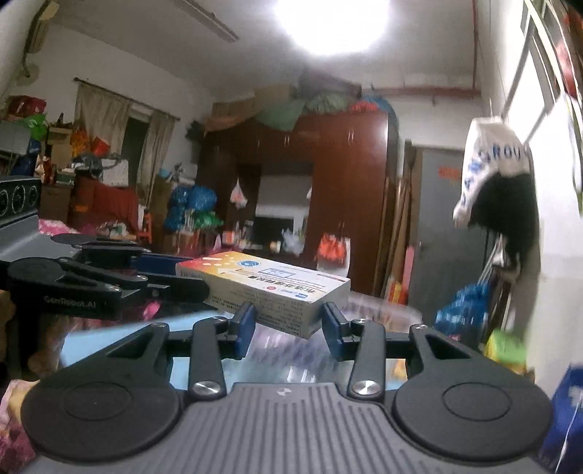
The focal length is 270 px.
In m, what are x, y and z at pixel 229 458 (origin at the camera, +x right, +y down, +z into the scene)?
(-0.010, 0.038, 0.036)

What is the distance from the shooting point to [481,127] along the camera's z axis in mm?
1075

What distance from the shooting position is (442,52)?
2.103m

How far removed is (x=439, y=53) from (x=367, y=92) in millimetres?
1119

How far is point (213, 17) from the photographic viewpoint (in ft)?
7.417

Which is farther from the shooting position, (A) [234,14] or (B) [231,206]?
(B) [231,206]

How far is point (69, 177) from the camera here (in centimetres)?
223.9

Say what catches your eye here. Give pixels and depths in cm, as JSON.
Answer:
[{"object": "light-blue worktop", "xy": [84, 346], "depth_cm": 32.3}, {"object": "translucent white plastic basket", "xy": [383, 305], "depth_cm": 44.2}]

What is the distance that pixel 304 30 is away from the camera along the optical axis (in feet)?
7.814

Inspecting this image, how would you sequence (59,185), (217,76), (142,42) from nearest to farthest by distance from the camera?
(59,185)
(142,42)
(217,76)

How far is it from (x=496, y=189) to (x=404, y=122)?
2270mm

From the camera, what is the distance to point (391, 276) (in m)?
2.657

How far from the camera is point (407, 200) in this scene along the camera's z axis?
109.12 inches

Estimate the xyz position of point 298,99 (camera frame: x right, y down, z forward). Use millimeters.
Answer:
(122, -1818, 3078)

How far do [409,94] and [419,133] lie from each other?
0.529m

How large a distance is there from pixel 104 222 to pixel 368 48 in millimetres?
3710

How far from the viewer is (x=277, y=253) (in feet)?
10.293
